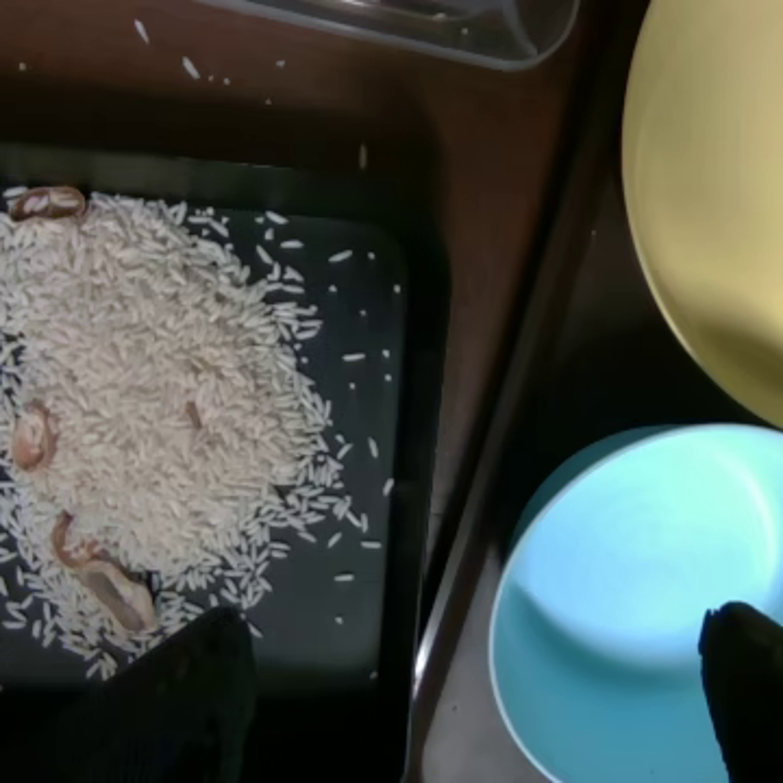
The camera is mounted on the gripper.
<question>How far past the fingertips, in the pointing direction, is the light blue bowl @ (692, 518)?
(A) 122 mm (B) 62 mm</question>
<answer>(A) 122 mm</answer>
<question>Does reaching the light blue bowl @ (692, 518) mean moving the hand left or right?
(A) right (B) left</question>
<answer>(A) right</answer>
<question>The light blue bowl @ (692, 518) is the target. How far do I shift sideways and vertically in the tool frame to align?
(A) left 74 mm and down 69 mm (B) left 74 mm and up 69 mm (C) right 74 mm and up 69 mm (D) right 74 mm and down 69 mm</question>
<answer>(D) right 74 mm and down 69 mm</answer>
